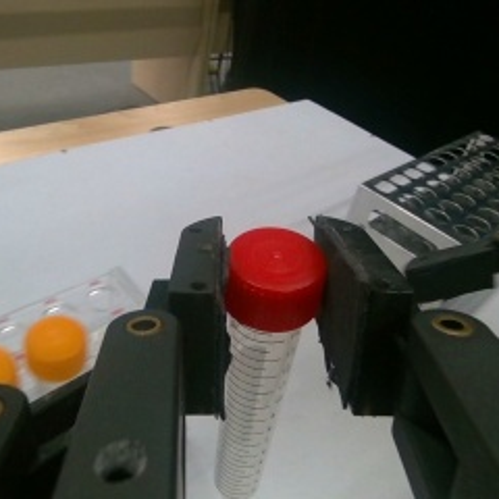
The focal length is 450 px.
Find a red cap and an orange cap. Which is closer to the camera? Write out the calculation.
Red cap: at (275, 258), depth ≈ 10.2 cm
Orange cap: at (55, 342), depth ≈ 15.1 cm
Compare the depths: 10.2 < 15.1
Closer: red cap
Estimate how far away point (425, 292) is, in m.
0.21
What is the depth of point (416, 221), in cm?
34.4
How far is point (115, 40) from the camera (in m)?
1.61
